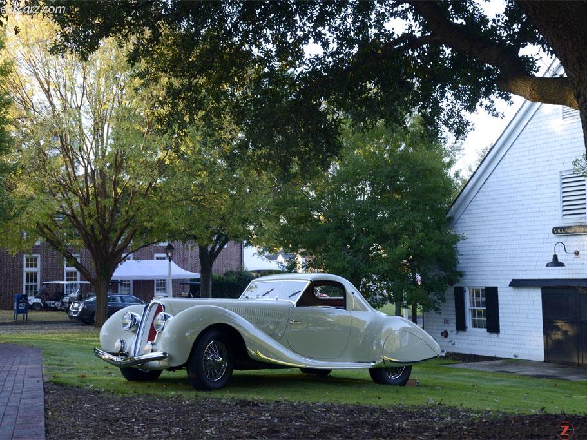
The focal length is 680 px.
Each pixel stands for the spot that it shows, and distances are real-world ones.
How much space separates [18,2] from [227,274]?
3985cm

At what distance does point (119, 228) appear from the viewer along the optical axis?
2572 centimetres

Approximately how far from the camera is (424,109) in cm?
1220

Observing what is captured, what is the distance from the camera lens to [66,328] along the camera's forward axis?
90.1ft

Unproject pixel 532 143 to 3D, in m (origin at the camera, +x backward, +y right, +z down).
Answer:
(-20.80, 7.32, -2.33)

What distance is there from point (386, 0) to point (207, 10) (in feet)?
9.83

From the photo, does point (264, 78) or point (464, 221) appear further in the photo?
point (464, 221)

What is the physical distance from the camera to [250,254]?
58.6 meters

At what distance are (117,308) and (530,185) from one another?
69.0 feet

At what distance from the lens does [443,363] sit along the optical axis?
67.7 ft

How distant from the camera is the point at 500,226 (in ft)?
71.0

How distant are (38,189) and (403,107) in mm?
15869

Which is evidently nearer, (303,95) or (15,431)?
(15,431)

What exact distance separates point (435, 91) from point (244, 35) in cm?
343

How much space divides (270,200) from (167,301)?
1348 cm

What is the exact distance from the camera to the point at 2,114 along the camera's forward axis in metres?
18.7

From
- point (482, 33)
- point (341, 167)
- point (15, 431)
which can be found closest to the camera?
point (15, 431)

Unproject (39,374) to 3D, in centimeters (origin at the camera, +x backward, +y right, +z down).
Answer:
(-1068, -401, 244)

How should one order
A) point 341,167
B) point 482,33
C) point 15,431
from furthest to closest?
point 341,167, point 482,33, point 15,431

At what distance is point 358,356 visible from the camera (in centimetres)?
1112

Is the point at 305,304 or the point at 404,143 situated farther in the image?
the point at 404,143

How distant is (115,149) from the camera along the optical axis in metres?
22.7

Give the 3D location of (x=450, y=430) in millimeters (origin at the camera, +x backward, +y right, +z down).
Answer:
(-6386, 1472, 1981)
